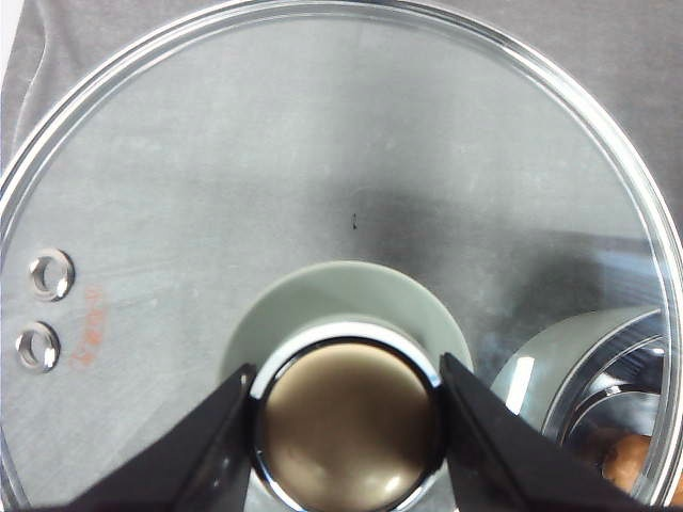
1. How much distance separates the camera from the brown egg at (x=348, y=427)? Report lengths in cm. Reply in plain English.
The range from the camera to the brown egg at (x=348, y=427) is 9.4 cm.
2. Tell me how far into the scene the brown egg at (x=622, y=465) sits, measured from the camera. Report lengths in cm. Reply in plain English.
The image puts the brown egg at (x=622, y=465) at a depth of 33.1 cm.
